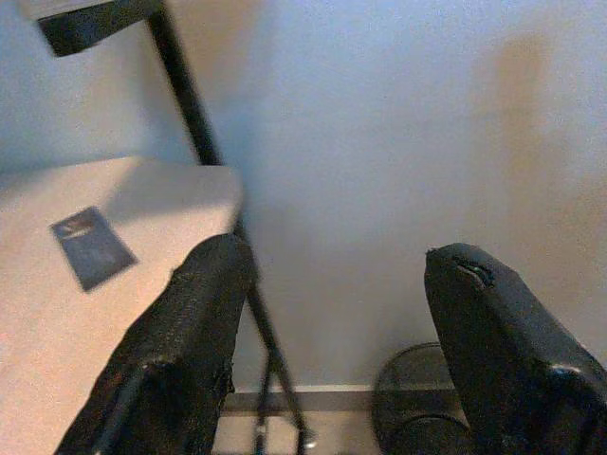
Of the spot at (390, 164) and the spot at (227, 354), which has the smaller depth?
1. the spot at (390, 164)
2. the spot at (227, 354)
2.
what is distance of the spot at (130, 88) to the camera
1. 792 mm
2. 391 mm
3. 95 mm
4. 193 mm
2.
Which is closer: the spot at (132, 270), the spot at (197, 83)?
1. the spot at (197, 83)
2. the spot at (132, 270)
2.
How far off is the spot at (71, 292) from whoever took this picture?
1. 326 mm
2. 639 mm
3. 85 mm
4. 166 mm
1.
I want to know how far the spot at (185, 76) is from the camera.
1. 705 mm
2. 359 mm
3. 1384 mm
2.
